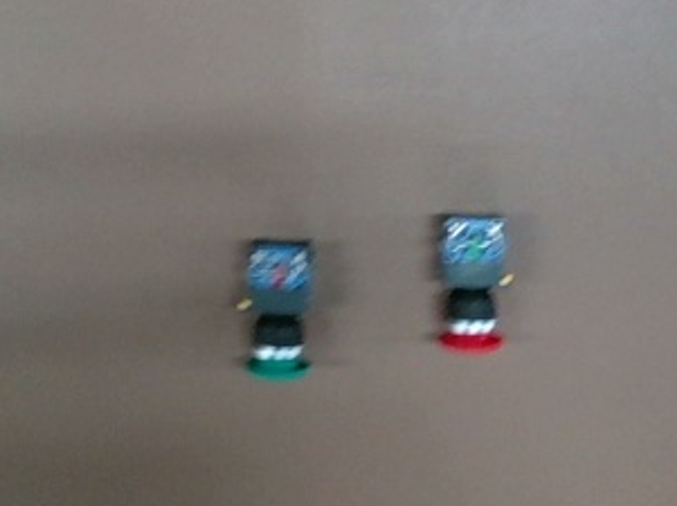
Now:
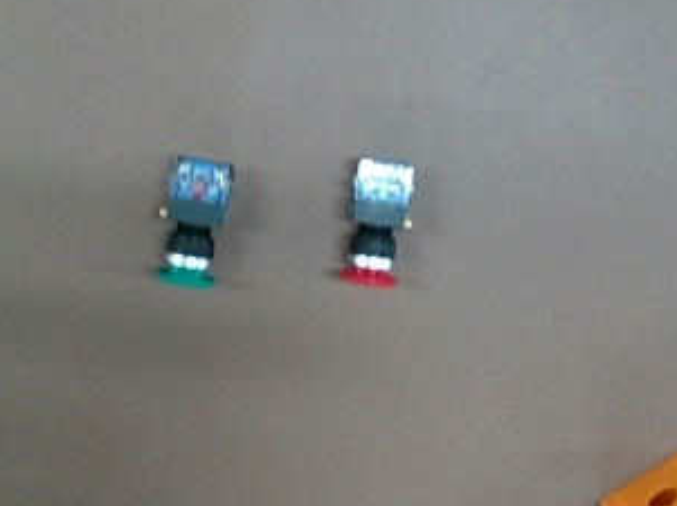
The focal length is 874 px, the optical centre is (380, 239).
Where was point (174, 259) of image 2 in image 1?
[263, 353]
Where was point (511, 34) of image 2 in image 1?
[591, 55]
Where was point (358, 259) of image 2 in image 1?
[458, 325]
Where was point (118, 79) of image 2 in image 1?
[175, 168]
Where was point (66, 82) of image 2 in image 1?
[122, 179]
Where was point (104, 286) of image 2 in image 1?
[195, 382]
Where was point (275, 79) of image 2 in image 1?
[341, 143]
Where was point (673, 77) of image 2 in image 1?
out of view
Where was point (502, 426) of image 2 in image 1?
[633, 470]
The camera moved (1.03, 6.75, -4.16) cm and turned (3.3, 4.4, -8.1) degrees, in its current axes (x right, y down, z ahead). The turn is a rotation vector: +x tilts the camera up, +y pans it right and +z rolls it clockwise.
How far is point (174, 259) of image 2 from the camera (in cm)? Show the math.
In image 1: (263, 353)
Lens distortion: small
Corrected for the turn = (263, 353) rotated by (-3.3, -4.4, 8.1) degrees = (174, 384)
Disparity in y = 384 − 259 = 125 px
Pixels from centre = 384 − 239 = 145 px
Depth = (focal length × move down − pixels from centre × move ahead) ÷ disparity = (874 × 6.75 − 145 × (-4.16)) ÷ 125 = (5899.5 − (-603.2)) ÷ 125 = 6502.7 ÷ 125 = 52.0 cm
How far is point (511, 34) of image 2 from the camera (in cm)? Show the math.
In image 1: (591, 55)
Lens distortion: small
Corrected for the turn = (591, 55) rotated by (-3.3, -4.4, 8.1) degrees = (539, 135)
Disparity in y = 135 − 34 = 101 px
Pixels from centre = 135 − 239 = -104 px
Depth = (focal length × move down − pixels from centre × move ahead) ÷ disparity = (874 × 6.75 − (-104) × (-4.16)) ÷ 101 = (5899.5 − 432.64) ÷ 101 = 5466.86 ÷ 101 = 54.1 cm
